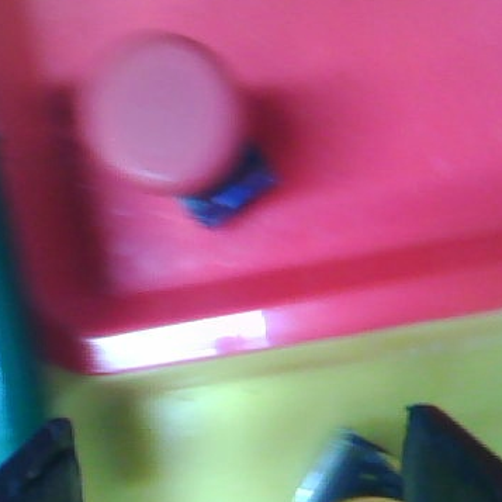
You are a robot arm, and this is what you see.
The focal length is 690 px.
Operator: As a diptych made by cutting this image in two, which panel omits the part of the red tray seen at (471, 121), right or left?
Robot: left
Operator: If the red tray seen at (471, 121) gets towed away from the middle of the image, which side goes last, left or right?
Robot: left
